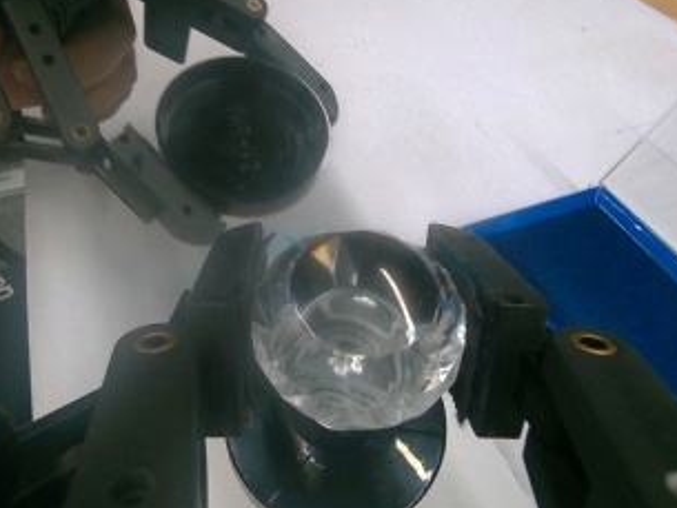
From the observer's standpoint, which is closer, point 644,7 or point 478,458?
point 478,458

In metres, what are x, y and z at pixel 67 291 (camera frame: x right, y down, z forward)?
(-0.122, 0.017, 0.208)

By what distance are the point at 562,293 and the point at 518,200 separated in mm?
71

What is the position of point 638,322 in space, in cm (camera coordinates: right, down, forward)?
(12.2, 2.8, 20.5)

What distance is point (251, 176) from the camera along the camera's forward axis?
149 millimetres

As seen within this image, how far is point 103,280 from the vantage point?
0.701ft

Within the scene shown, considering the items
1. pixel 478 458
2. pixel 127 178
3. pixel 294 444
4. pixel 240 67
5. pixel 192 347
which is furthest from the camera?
pixel 478 458

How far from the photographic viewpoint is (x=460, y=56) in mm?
353

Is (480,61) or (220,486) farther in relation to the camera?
(480,61)

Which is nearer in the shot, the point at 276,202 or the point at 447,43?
the point at 276,202

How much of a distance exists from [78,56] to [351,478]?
16.8 centimetres

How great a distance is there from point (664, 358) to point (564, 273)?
0.048 m

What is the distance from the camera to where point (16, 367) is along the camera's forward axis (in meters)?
0.229

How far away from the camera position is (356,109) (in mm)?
305

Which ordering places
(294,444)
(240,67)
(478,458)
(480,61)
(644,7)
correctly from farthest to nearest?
1. (644,7)
2. (480,61)
3. (478,458)
4. (240,67)
5. (294,444)

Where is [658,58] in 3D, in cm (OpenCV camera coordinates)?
(23.4, -14.4, 36.9)

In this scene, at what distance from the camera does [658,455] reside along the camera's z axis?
52 millimetres

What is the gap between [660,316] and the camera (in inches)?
8.18

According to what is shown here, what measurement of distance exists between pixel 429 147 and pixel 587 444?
246 millimetres

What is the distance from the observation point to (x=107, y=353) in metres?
0.192

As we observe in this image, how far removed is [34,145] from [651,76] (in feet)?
1.278

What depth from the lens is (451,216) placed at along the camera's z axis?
25.5 centimetres

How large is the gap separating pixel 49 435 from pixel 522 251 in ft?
0.670
